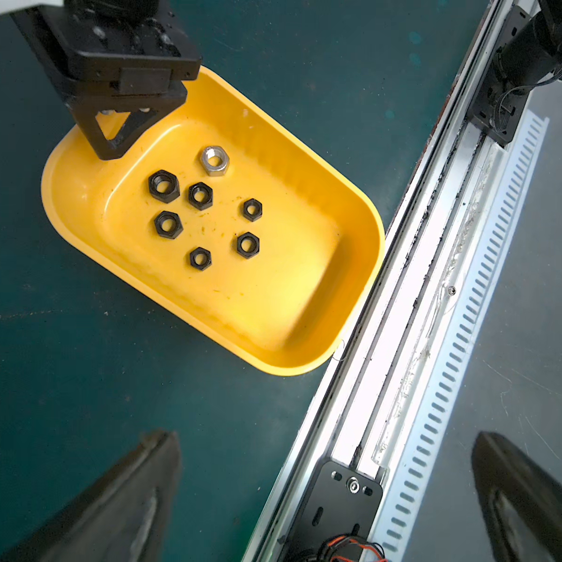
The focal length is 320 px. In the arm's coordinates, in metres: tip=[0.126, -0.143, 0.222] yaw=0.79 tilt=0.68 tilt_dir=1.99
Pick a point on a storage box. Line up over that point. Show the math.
Storage box: pixel (285, 296)
Going straight down, the gripper lands at: (271, 377)
Gap right in the picture ≈ 0.019 m
Gap up in the picture ≈ 0.063 m
Picture right, in the arm's axes = (cos(yaw), sin(yaw)) = (cos(0.79), sin(0.79)) = (0.704, 0.710)
Picture up, in the arm's axes = (-sin(yaw), cos(yaw)) = (-0.710, 0.704)
Move = gap right × picture right + gap up × picture up = 0.019 × (0.704, 0.710) + 0.063 × (-0.710, 0.704) = (-0.031, 0.058) m
New position = tip + move = (0.126, -0.143) + (-0.031, 0.058) = (0.095, -0.085) m
Distance to move = √((-0.031)² + 0.058²) = 0.066 m
Already lined up (within 0.02 m)? 0.066 ≥ 0.02, so no
